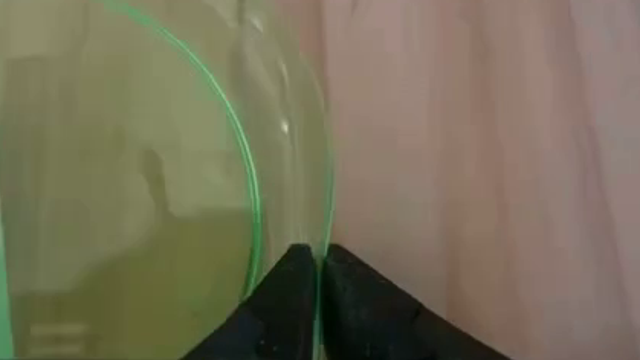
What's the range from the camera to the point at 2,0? 13.9 cm or so.
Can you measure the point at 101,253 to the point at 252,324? About 7.2 cm.
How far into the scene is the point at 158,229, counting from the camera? That's 12.3 cm.
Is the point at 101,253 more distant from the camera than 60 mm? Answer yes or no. Yes
